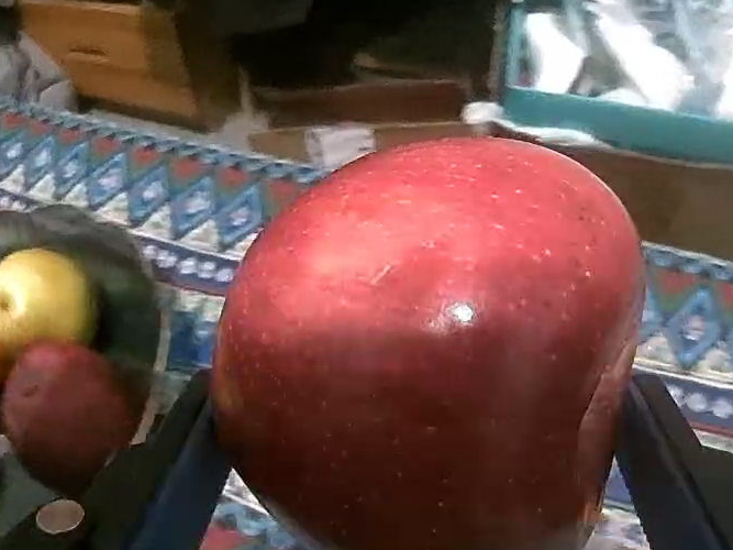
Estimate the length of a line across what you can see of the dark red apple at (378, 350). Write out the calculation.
Physical span ≈ 6.1 cm
Edges: (221, 319), (621, 399)
Apparent span = √((621 - 221)² + (399 - 319)²) = 408 px
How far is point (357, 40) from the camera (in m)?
0.915
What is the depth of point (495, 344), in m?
0.082
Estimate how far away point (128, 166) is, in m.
0.428
